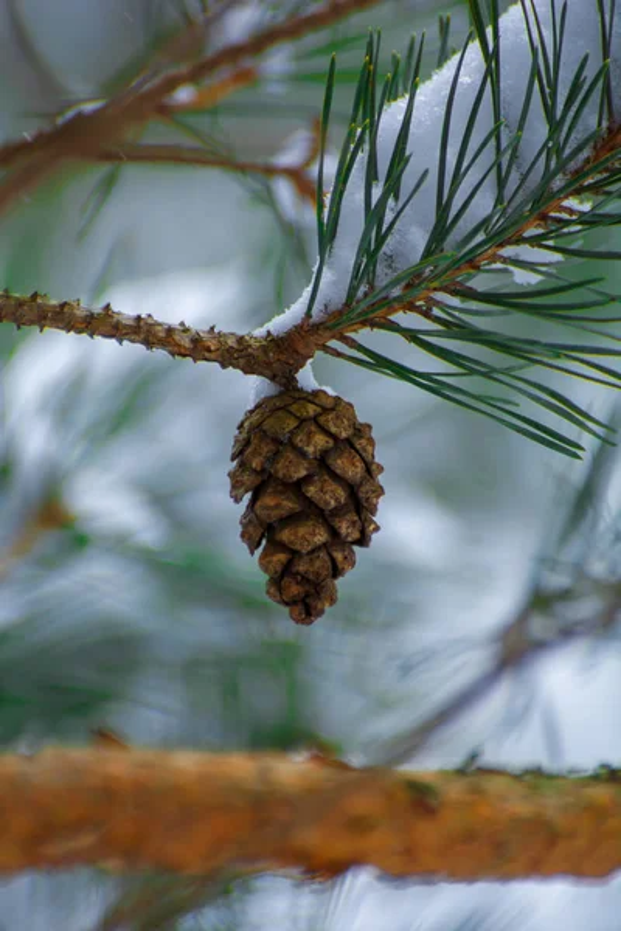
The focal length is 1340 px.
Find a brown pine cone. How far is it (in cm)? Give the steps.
Position in the image: (306, 495)
Opposite edges: (300, 390), (309, 622)
Size in the image = √((309 − 300)² + (622 − 390)²) = 232 px
Real size ≈ 4.7 cm
Depth = focal length × real size ÷ size in the image = 1340 × 4.7 ÷ 232 = 27.1 cm
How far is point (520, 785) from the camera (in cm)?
24.4
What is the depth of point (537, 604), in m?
0.39
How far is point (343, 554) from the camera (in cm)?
27.5
